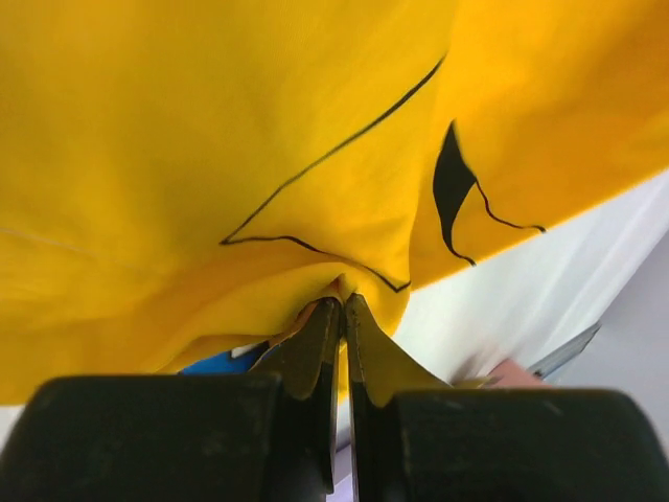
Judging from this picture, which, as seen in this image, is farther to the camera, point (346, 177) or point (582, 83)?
point (582, 83)

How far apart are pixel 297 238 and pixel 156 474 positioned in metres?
0.123

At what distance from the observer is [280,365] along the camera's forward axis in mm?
83

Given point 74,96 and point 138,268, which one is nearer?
point 74,96

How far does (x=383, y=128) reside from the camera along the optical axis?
5.73 inches

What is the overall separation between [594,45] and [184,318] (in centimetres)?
21.7

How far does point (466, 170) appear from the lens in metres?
0.199

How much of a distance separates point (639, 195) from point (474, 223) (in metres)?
0.322

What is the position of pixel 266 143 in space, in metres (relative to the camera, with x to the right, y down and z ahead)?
(-0.023, -0.034, 0.129)

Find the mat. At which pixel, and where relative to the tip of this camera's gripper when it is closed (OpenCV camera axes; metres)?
(314, 157), offset (-0.010, -0.051, -0.009)

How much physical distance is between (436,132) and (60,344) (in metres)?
0.158

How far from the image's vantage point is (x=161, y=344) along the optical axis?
0.416 feet

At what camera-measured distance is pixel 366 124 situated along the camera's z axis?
0.142m

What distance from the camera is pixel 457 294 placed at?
0.955 feet

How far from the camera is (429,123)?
161mm

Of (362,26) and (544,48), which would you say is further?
(544,48)

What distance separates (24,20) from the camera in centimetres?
8.4

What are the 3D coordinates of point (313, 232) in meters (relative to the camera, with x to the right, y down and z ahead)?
(-0.010, -0.007, 0.150)
